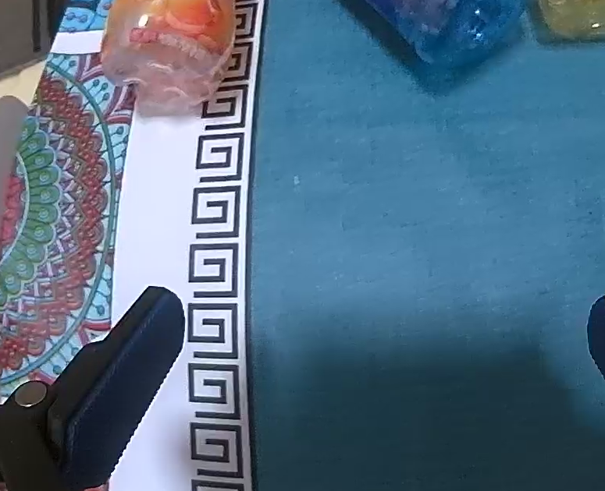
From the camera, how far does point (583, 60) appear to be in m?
0.190

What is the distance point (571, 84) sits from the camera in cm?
18.9

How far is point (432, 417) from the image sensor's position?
17.1 cm

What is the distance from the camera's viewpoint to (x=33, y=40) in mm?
495

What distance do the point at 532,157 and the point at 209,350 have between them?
0.516 feet

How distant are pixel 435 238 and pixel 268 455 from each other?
11.0 cm

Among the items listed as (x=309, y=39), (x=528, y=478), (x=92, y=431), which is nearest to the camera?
(x=92, y=431)

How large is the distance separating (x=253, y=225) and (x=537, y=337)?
4.85 inches

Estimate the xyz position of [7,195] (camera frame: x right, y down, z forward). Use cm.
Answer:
(-14.8, -1.7, 20.6)

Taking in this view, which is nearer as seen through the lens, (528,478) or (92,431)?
(92,431)

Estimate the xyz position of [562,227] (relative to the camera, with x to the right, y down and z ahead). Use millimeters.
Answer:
(106, -5, 178)

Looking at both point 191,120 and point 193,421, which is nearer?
point 193,421

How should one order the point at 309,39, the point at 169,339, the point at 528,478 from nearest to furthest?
the point at 169,339 → the point at 528,478 → the point at 309,39

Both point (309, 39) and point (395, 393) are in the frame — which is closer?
point (395, 393)

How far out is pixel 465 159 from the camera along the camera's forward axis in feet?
0.625

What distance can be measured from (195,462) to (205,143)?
0.138m

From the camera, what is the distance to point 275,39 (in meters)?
0.217

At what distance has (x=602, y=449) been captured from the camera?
6.08 inches

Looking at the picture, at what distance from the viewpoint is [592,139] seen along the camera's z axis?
0.182 metres

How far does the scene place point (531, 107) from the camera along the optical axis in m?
0.190

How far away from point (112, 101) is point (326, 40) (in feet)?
0.371

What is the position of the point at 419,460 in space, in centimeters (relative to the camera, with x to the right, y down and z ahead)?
(4.0, 8.4, 16.8)

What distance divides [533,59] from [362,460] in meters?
0.192
